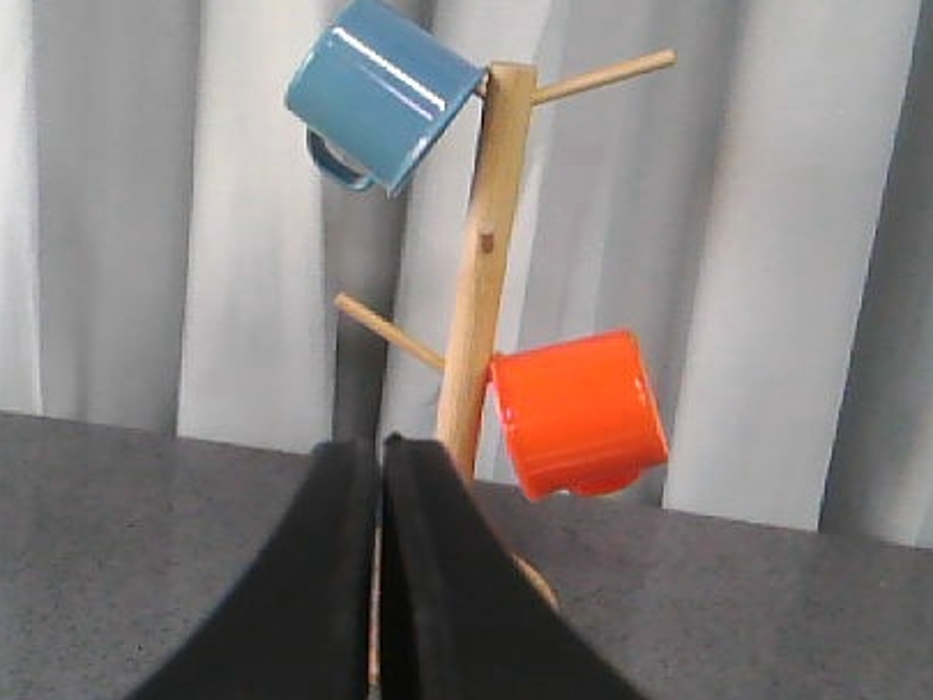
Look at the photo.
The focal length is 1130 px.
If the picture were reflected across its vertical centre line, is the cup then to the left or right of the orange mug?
right
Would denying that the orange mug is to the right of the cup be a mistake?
yes
